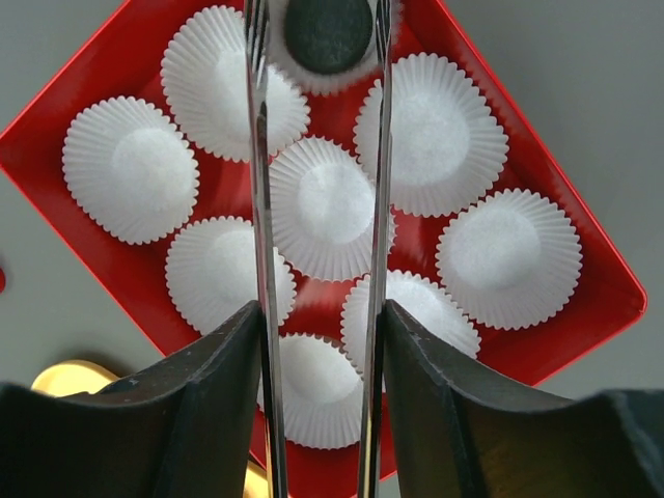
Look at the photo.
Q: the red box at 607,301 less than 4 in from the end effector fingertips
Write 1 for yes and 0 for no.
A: 0
